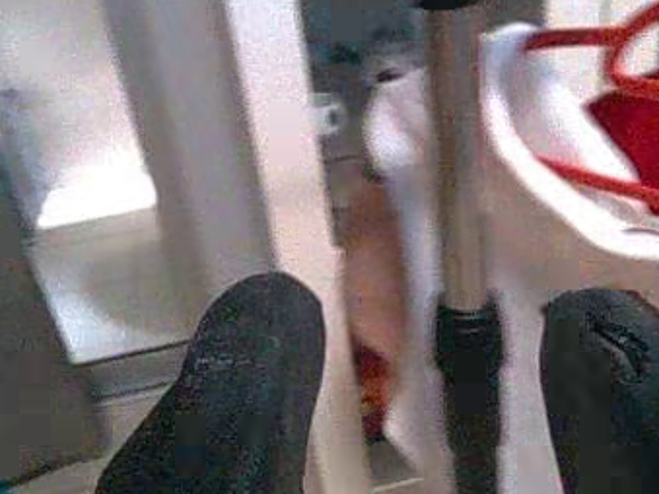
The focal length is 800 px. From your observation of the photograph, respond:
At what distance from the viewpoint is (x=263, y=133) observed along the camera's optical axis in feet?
2.484

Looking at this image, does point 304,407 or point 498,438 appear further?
point 498,438

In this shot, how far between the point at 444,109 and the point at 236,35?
0.481 meters

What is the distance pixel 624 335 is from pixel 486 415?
0.256 metres

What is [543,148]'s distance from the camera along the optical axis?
1.080ft

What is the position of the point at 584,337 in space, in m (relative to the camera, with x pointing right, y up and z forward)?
(0.027, -0.010, 0.084)

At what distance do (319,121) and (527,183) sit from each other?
53.1 centimetres

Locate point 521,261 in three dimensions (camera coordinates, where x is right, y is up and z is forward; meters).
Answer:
(0.079, -0.006, 0.324)

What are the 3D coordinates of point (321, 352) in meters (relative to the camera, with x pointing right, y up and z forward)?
(-0.001, -0.014, 0.103)

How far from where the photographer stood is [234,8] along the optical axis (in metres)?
0.699

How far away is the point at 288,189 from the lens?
0.791 metres

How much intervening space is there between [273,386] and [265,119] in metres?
0.691

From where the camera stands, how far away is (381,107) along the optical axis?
1.136 feet

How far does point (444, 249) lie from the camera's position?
291 millimetres

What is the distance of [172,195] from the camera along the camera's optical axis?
1.181 metres

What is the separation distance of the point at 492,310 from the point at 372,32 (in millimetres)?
663

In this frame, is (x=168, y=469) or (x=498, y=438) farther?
(x=498, y=438)

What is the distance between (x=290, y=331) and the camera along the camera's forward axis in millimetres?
85

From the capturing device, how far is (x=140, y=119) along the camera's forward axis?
1.132m

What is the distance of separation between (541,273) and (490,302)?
0.033 meters
